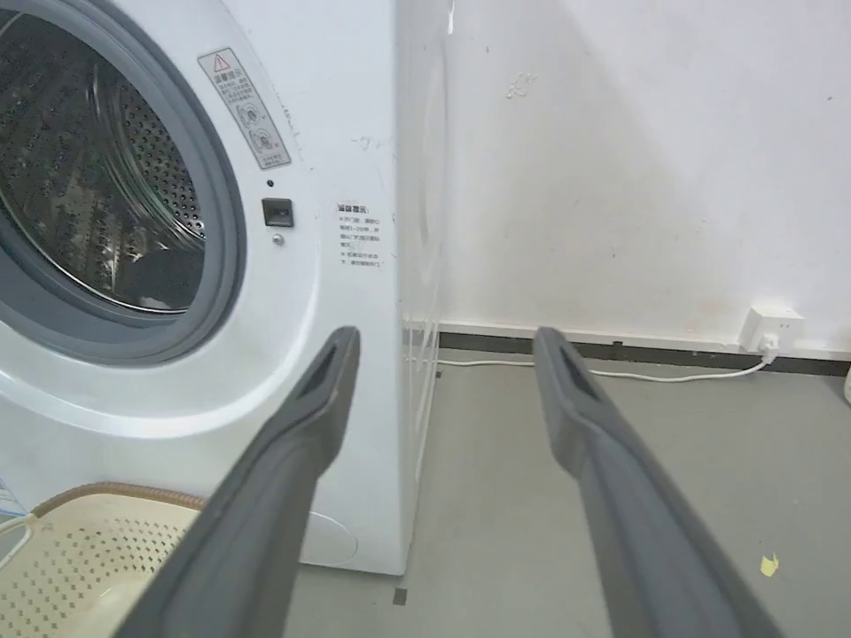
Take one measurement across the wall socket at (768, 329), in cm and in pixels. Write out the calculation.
True size ~ 11.6 cm
Endpoints: (742, 327), (802, 332)
Size in the image = sqrt((802 - 742)**2 + (332 - 327)**2) = 60 px
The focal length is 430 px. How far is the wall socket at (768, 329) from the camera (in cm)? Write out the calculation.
Distance from the camera = focal length * true size / size in the image = 430 * 11.6 / 60 = 83.1 cm
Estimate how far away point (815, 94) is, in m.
0.690
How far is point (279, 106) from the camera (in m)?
0.294
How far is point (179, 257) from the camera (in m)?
0.559
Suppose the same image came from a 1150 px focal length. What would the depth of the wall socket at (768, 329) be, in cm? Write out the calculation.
Distance from the camera = focal length * true size / size in the image = 1150 * 11.6 / 60 = 222.3 cm
